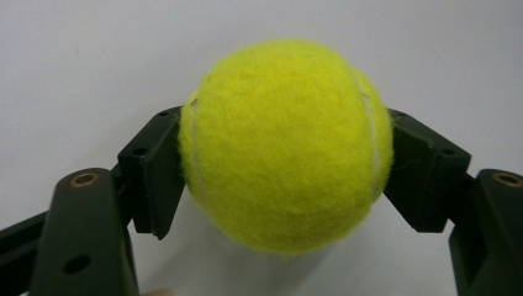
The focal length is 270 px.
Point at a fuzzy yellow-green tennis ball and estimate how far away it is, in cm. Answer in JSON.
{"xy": [285, 136], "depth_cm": 7.1}
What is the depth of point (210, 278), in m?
0.109
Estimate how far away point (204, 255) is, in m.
0.112
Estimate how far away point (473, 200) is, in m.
0.070
